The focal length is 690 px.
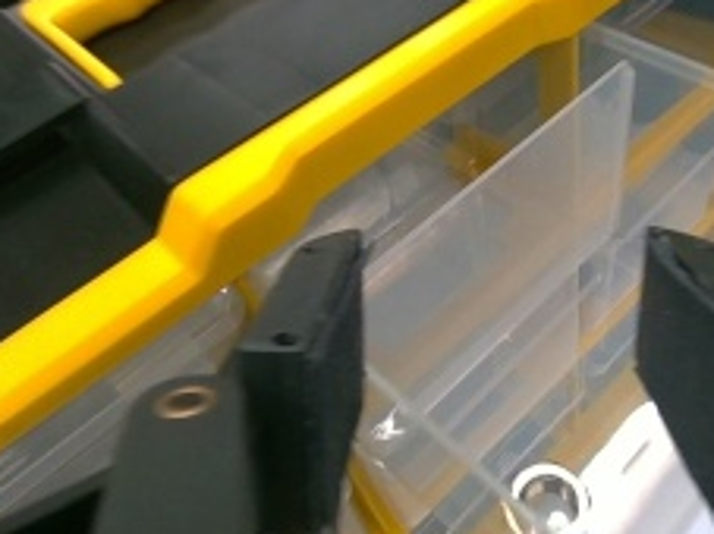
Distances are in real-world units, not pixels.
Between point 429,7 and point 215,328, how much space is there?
9.5 centimetres

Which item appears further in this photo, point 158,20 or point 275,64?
point 158,20

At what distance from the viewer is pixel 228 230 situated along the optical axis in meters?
0.14

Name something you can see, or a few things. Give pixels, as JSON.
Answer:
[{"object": "small metal nut", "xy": [545, 491]}]

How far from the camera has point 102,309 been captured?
0.14 m

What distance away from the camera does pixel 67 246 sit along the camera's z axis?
0.16 meters

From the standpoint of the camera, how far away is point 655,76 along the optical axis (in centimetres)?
17.7

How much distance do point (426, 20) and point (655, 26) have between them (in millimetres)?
114

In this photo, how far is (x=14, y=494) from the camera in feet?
0.47

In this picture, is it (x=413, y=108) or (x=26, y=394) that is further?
(x=413, y=108)

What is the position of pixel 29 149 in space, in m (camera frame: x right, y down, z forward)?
(-0.079, -0.029, 0.175)

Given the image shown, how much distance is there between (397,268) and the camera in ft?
0.54

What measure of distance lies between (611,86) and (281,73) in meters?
0.09

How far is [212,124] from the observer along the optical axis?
158mm

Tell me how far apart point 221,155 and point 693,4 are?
0.20 meters

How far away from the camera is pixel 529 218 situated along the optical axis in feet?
0.62

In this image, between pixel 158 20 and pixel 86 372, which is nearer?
pixel 86 372

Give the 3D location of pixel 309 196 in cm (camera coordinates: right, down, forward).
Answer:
(-1.0, -1.6, 15.2)
